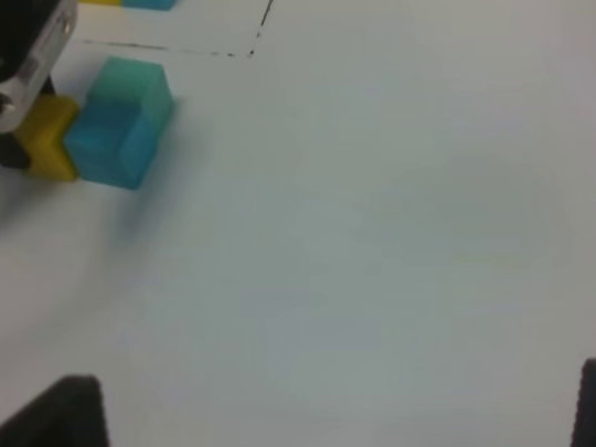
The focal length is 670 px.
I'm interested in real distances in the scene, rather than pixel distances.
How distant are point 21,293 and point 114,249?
55 millimetres

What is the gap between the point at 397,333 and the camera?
364 millimetres

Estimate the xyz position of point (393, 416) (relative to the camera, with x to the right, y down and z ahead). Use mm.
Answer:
(48, 97, 338)

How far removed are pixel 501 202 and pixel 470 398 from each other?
0.427ft

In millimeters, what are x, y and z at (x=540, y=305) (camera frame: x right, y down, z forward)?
(134, 45, 371)

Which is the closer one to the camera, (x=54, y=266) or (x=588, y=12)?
(x=54, y=266)

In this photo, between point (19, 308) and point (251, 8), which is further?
point (251, 8)

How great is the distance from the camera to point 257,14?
1.734 feet

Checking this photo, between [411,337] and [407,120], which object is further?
[407,120]

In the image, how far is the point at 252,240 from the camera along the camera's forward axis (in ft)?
1.33

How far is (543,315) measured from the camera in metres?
0.37

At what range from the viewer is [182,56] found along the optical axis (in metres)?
0.50

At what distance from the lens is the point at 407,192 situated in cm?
42.0

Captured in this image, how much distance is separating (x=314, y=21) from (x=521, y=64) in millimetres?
158

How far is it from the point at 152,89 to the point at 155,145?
3.6 centimetres

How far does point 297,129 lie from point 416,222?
10.8cm

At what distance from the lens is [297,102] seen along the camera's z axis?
0.47m

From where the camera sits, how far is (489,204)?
41.2 centimetres

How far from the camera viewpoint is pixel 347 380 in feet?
1.15

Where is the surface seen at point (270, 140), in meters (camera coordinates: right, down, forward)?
(-0.018, -0.055, 0.451)

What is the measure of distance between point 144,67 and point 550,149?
0.884 feet
